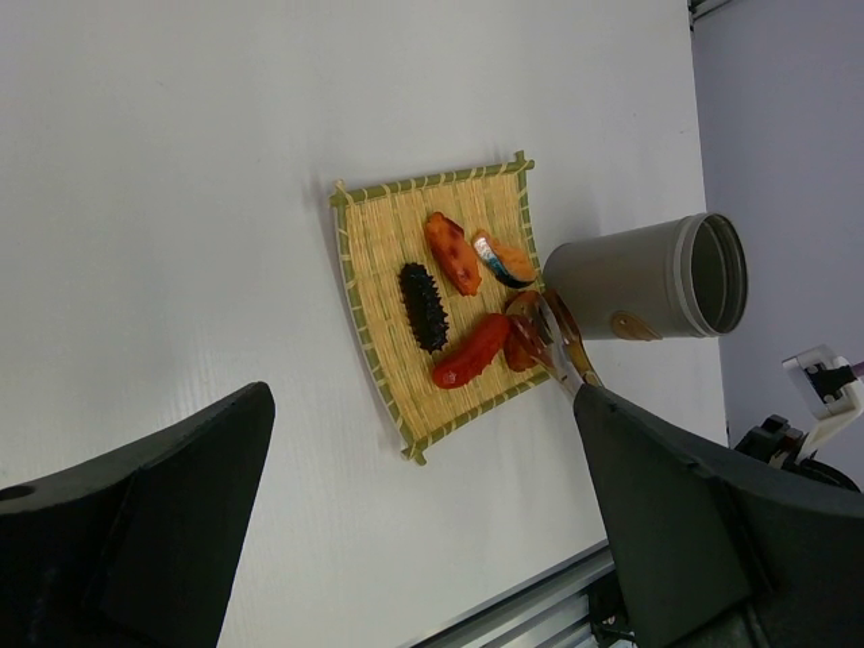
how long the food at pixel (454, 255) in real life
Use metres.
0.08 m
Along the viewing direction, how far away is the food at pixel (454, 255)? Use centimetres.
44 cm
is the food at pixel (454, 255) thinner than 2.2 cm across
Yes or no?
no
